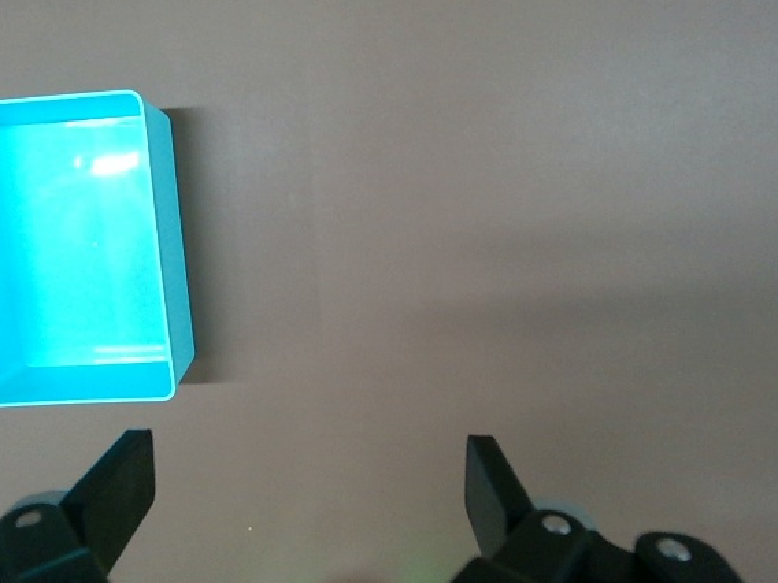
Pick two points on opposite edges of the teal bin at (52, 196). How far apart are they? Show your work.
Physical size ≈ 32.4 cm
Edges: (37, 97), (70, 403)
Size in the image = √((70 − 37)² + (403 − 97)²) = 308 px
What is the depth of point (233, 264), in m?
0.640
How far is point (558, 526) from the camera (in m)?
0.104
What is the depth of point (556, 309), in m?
0.636
